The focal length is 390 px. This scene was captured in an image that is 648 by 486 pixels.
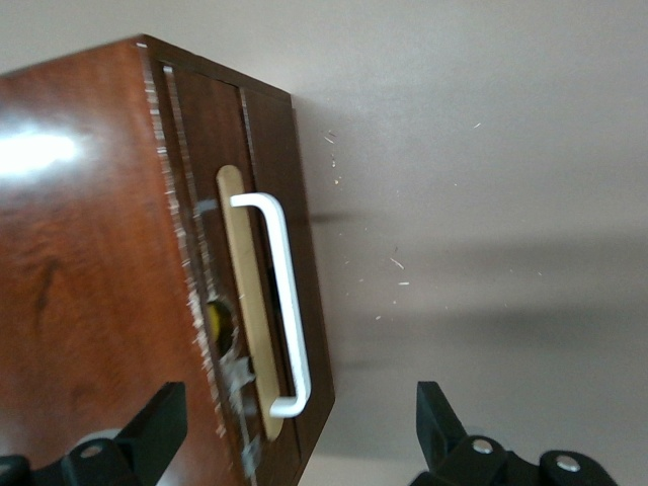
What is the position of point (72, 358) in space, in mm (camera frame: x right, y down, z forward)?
(-174, 76, 265)

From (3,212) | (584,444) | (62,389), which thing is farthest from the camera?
(584,444)

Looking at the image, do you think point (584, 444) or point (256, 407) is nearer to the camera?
point (256, 407)

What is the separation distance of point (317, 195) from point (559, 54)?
248 mm

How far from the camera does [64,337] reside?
0.862 ft

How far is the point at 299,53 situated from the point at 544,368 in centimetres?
39.5

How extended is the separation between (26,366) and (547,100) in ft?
1.518

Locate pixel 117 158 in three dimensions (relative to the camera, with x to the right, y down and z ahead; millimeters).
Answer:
(-118, -50, 220)

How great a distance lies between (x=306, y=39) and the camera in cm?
38.2

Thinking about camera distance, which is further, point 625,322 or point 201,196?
point 625,322

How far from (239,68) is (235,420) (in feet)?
1.106

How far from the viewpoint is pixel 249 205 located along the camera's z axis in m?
0.281

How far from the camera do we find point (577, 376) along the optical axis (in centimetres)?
37.9

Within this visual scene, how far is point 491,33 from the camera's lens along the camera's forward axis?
1.113 ft

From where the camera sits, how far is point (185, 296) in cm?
22.7

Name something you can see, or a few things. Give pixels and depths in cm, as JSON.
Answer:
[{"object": "pale wood strip", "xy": [244, 294], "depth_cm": 26.5}]

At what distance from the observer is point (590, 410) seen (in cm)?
38.2

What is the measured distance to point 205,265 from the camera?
0.234 meters
